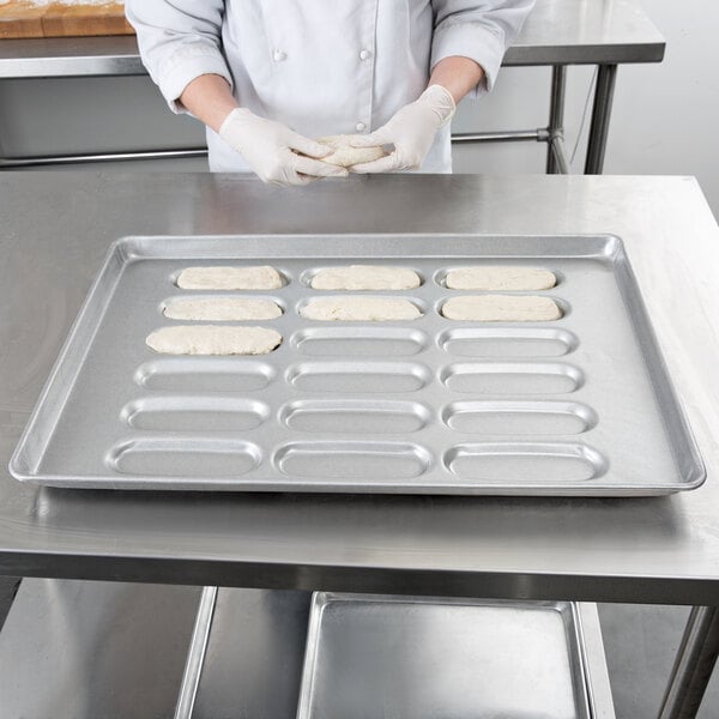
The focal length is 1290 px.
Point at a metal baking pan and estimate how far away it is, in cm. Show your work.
Pixel: (369, 384)
Endpoints: (48, 384), (666, 384)
Apparent size = 666 - 48 = 618 px
Real size: about 66.6 cm
Depth = focal length * real size / apparent size = 1290 * 66.6 / 618 = 139.0 cm
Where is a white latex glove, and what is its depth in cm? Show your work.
Pixel: (276, 150)
Endpoints: (222, 124), (345, 176)
Apparent size = sqrt((345 - 222)^2 + (176 - 124)^2) = 134 px
Real size: about 17.9 cm
Depth = focal length * real size / apparent size = 1290 * 17.9 / 134 = 172.3 cm
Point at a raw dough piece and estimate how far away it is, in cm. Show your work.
Pixel: (213, 339)
Endpoints: (145, 340), (281, 340)
Apparent size = 281 - 145 = 136 px
Real size: about 15.4 cm
Depth = focal length * real size / apparent size = 1290 * 15.4 / 136 = 146.1 cm
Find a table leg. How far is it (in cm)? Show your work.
Pixel: (600, 119)
Endpoints: (592, 174), (608, 65)
Apparent size = sqrt((608 - 592)^2 + (174 - 65)^2) = 110 px
Real size: about 22.3 cm
Depth = focal length * real size / apparent size = 1290 * 22.3 / 110 = 261.5 cm
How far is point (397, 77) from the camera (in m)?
1.946
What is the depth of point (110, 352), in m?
1.456
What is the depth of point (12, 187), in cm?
182.3
